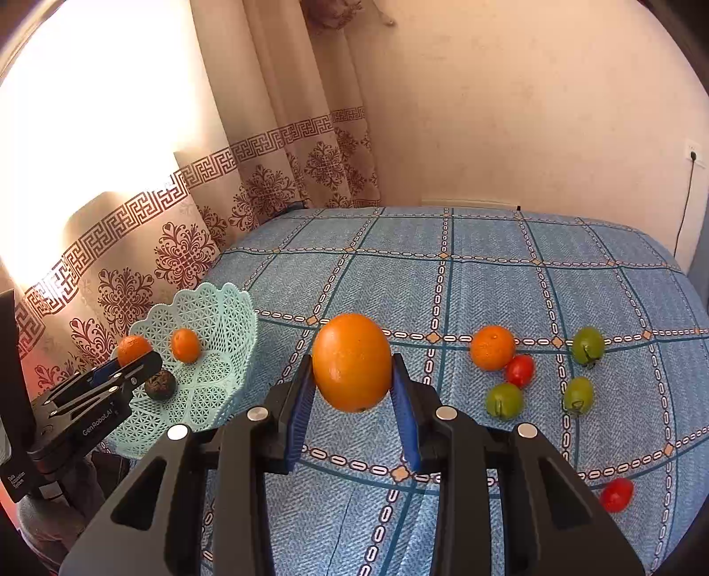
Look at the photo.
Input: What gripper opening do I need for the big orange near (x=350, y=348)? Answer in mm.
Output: 31 millimeters
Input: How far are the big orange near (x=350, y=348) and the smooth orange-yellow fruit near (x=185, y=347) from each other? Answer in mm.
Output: 244 millimeters
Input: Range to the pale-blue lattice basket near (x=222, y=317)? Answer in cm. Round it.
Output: 29 centimeters
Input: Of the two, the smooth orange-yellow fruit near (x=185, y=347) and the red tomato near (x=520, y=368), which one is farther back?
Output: the smooth orange-yellow fruit
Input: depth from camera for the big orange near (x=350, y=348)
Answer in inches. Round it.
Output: 4 inches
